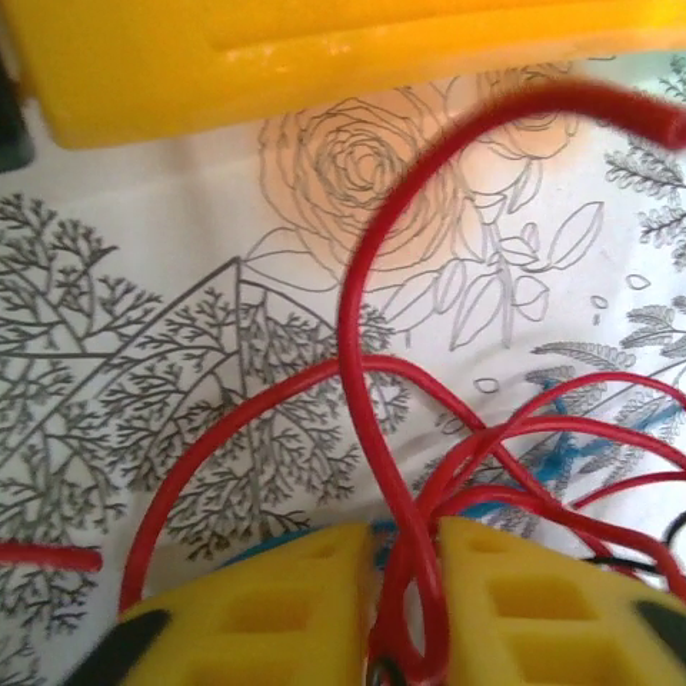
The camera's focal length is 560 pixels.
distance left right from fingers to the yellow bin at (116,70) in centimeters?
left by 2.6 centimeters
